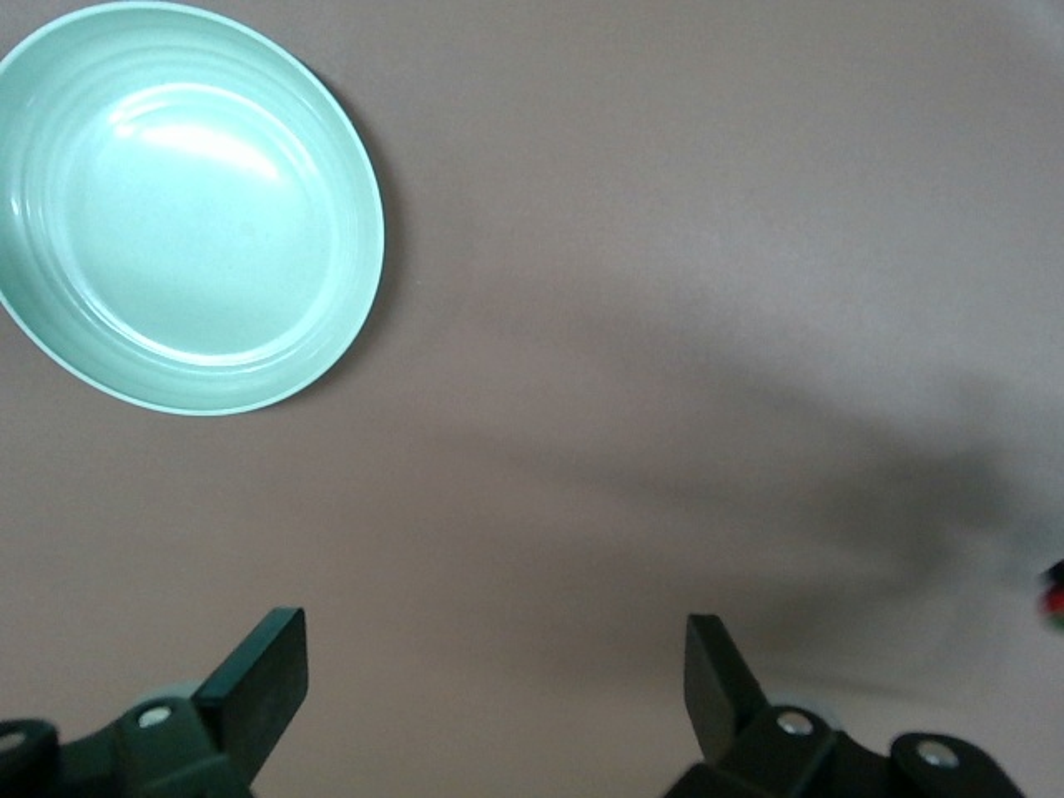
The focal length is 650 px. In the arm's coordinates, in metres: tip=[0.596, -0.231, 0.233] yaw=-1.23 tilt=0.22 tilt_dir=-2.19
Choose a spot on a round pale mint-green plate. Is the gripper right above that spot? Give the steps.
Round pale mint-green plate: at (250, 359)
Where the gripper would land: (470, 407)
Error right in the image ≈ -0.122 m
Error up in the image ≈ 0.037 m
Image right, in the arm's axes = (cos(yaw), sin(yaw)) = (cos(-1.23), sin(-1.23)) = (0.334, -0.942)
Image up, in the arm's axes = (-sin(yaw), cos(yaw)) = (0.942, 0.334)
Move = error right * image right + error up * image up = -0.122 * (0.334, -0.942) + 0.037 * (0.942, 0.334) = (-0.006, 0.127) m
Target = tip + move = (0.596, -0.231) + (-0.006, 0.127) = (0.590, -0.104) m
Distance to move = sqrt((-0.006)^2 + 0.127^2) = 0.127 m
Lined up (within 0.02 m)? 0.127 >= 0.02, so no
